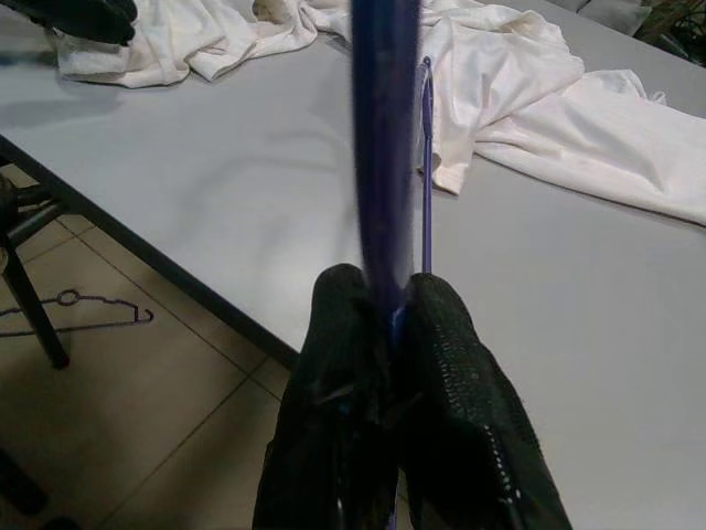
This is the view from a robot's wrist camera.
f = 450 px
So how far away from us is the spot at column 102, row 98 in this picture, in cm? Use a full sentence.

The spot at column 102, row 98 sits 26.4cm from the camera.

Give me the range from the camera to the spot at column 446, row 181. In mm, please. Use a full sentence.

From the viewpoint of this photo, the spot at column 446, row 181 is 269mm away.

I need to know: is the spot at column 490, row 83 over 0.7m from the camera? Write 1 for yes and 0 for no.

0

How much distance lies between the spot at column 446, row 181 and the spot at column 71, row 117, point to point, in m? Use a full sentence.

The direct distance between the spot at column 446, row 181 and the spot at column 71, row 117 works out to 0.220m.

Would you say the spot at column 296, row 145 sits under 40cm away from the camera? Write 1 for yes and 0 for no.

1

